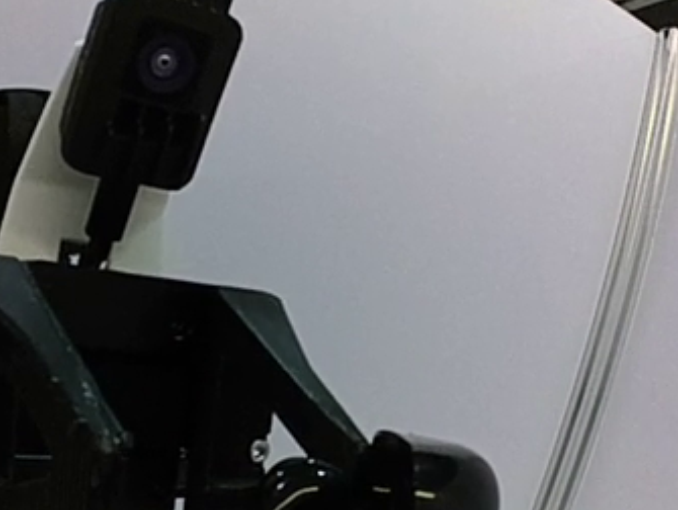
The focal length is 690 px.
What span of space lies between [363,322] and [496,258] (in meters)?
0.156

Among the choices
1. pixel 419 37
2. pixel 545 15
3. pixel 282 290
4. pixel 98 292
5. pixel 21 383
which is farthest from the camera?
pixel 545 15

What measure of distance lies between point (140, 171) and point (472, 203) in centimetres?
53.1

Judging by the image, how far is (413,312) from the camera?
65.0 centimetres

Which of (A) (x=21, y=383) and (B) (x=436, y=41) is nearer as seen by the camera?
(A) (x=21, y=383)

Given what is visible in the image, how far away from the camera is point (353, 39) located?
61.9 cm

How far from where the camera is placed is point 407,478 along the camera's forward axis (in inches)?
3.08

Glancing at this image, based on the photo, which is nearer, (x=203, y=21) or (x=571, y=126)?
(x=203, y=21)

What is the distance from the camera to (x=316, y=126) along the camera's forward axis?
0.610 meters

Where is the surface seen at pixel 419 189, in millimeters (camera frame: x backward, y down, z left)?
(-648, -62, -76)

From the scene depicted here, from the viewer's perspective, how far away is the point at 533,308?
699 millimetres

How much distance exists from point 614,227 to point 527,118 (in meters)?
0.163

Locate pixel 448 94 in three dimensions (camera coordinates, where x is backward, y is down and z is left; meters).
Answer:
(-0.655, -0.157, -0.106)

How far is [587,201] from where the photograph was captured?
720mm

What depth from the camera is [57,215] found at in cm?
17.7

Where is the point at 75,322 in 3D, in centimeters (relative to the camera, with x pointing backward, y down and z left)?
(-15.9, 1.6, 6.4)

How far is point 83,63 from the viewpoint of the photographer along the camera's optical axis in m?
0.157

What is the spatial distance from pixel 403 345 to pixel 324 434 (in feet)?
1.724

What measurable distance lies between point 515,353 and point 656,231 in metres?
0.217

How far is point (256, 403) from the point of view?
0.169 meters

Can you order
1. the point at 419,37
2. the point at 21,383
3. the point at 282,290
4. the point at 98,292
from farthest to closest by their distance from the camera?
the point at 419,37
the point at 282,290
the point at 98,292
the point at 21,383

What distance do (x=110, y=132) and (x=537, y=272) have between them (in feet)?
1.964
